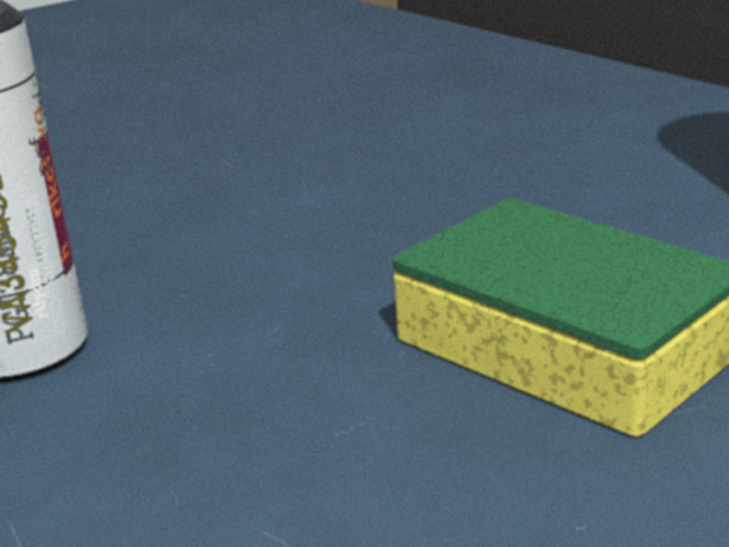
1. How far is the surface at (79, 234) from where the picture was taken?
0.571 metres, roughly.
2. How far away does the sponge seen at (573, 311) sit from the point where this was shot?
Looks like 0.391 metres.
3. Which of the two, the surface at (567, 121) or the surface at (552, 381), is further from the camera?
The surface at (567, 121), I'd say.
